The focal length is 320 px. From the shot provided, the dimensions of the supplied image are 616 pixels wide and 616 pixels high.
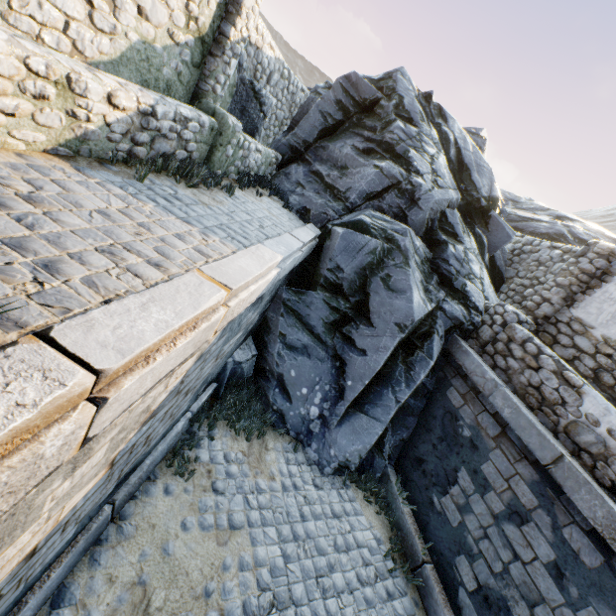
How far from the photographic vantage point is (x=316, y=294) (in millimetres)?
6676

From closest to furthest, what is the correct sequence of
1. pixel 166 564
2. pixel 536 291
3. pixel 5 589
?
pixel 5 589 → pixel 166 564 → pixel 536 291

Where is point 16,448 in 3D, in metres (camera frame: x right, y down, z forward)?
(-1.13, 0.54, 1.24)

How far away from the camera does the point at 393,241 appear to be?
680cm

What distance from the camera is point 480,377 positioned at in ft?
20.8

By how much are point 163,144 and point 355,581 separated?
7.35 meters

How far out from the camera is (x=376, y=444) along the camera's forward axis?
23.0 feet

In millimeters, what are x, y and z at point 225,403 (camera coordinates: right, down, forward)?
(-1595, 1841, 6190)

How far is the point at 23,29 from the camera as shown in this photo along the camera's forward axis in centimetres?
323

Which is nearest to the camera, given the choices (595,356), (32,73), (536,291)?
(32,73)

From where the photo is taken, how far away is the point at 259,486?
17.6 ft

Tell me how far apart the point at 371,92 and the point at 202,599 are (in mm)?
11082

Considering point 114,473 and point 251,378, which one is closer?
point 114,473

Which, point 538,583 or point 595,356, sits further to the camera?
point 595,356

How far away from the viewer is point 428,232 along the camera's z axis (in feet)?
26.0

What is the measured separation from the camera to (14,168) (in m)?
2.77

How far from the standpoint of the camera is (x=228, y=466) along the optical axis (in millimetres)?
5356

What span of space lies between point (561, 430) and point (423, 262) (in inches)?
159

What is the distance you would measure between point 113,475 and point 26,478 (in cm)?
223

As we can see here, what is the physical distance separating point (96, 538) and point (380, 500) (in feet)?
16.3

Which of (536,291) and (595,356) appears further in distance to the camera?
(536,291)

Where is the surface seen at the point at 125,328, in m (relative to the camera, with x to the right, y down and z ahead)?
(-1.05, 0.12, 1.83)

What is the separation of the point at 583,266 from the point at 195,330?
7887 millimetres
